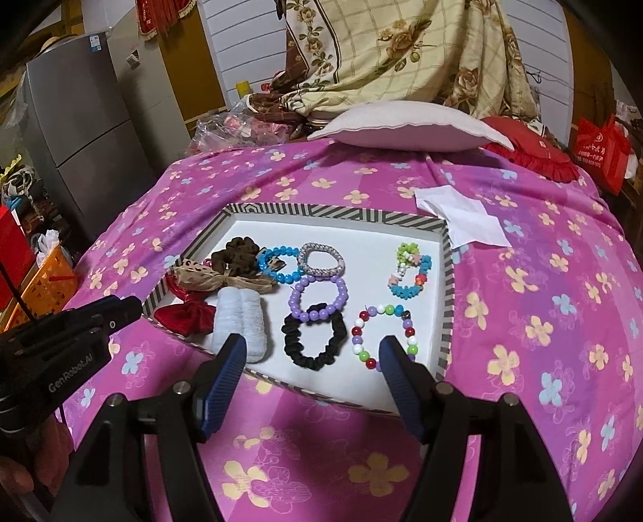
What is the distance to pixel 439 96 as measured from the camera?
2.064ft

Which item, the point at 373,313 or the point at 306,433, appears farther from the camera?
the point at 373,313

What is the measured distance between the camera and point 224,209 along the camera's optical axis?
1.236 ft

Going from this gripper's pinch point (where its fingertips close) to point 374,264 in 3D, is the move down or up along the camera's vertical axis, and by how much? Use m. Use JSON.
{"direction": "up", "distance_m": 0.049}

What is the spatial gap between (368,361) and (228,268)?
0.618ft

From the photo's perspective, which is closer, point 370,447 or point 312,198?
point 370,447

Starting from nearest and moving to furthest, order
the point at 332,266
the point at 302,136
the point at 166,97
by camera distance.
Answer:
the point at 332,266
the point at 302,136
the point at 166,97

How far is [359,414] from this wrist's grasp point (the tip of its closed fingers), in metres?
0.101

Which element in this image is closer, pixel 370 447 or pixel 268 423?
pixel 370 447

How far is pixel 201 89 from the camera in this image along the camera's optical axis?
967 mm

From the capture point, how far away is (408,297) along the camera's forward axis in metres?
0.243

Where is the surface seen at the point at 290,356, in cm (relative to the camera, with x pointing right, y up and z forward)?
(-1.9, -7.6, 22.0)

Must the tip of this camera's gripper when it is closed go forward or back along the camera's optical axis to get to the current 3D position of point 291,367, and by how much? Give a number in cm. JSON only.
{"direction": "forward", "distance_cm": 8.7}

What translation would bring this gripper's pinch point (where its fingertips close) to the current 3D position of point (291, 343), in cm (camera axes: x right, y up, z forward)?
(-1.9, -2.9, 9.6)

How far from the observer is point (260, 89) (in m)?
0.939

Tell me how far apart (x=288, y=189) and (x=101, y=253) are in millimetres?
532

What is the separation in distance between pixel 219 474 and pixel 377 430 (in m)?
0.144

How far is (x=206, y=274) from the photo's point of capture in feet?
0.891

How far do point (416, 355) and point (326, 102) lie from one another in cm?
81.8

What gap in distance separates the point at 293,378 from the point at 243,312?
0.251 feet

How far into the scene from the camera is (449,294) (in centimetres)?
20.4

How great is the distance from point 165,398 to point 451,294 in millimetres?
222

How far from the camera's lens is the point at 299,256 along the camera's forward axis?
308 mm

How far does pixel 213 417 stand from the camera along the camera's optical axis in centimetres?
7.2

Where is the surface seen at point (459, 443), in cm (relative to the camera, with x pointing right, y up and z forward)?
(4.2, -4.8, 4.8)

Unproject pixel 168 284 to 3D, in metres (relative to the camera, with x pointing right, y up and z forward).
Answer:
(-0.186, -0.012, 0.285)

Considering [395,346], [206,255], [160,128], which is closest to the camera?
[395,346]
